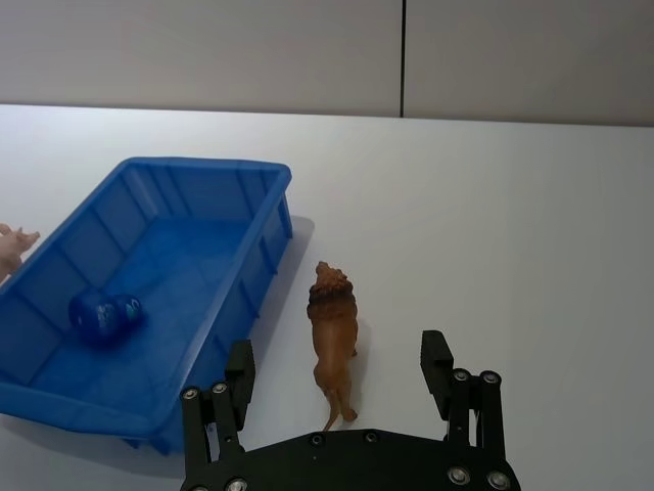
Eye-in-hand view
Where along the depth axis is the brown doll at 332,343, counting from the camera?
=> 25.8 cm
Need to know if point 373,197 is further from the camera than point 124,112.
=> no
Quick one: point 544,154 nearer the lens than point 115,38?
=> yes
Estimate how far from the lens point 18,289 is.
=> 29.9 cm
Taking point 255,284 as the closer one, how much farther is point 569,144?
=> 12.4 cm
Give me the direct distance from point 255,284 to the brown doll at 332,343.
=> 9.8 cm
